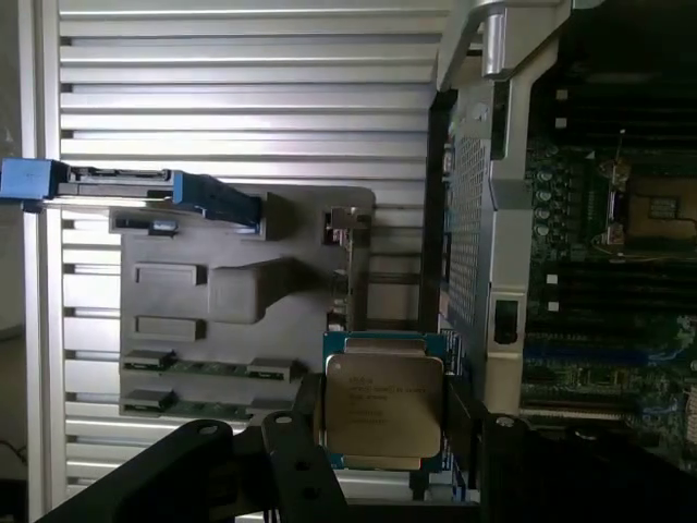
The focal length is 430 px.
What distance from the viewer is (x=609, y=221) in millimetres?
329

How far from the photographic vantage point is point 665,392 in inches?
13.20

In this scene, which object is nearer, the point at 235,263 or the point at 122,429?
the point at 235,263

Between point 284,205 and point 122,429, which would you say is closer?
point 284,205

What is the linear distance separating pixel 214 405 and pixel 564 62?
0.380 meters

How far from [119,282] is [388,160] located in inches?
10.25

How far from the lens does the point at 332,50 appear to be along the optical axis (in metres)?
0.354

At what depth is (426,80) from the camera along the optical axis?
35.0cm

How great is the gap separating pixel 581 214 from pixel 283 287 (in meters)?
0.236

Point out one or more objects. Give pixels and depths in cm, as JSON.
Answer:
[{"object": "hard drive", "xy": [131, 187], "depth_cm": 21.5}, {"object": "slatted table", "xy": [240, 98], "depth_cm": 36.3}]

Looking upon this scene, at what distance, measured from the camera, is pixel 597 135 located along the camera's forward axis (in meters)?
0.324

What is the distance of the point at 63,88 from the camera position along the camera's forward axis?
1.232ft

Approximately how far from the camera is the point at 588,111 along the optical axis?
0.322m

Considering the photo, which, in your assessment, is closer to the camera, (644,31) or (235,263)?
(644,31)

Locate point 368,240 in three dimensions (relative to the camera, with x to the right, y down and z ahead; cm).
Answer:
(1.8, -2.2, 35.8)

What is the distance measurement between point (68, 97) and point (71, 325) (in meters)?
0.204

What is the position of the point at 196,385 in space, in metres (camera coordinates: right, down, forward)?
(-0.132, 0.103, 0.373)

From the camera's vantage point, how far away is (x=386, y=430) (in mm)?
140
